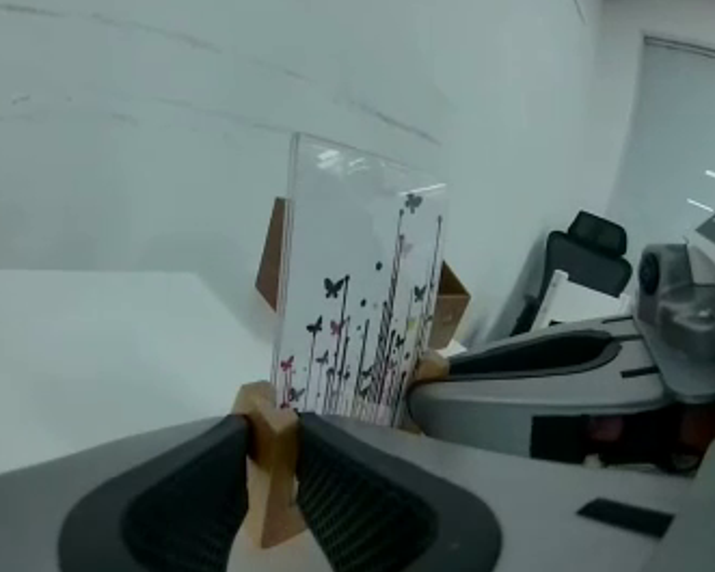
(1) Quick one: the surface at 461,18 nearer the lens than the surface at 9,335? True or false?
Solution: False
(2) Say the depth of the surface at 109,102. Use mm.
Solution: 346mm
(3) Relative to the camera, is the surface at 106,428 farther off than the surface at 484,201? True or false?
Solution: False
